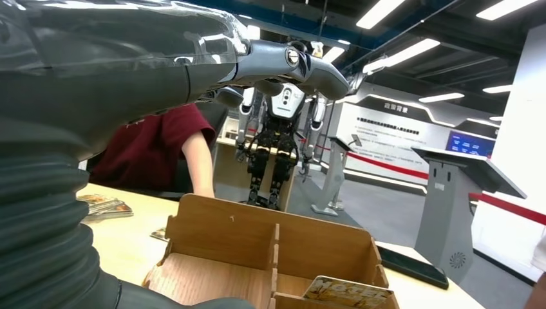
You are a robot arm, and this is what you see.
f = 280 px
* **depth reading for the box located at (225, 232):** 26.4 centimetres.
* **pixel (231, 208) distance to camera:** 26.2 centimetres.
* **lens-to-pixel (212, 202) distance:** 26.0 centimetres.
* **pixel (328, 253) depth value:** 27.2 centimetres.
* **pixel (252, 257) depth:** 26.9 centimetres.
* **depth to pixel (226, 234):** 26.4 centimetres.
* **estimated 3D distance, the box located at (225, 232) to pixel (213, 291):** 5.2 centimetres.
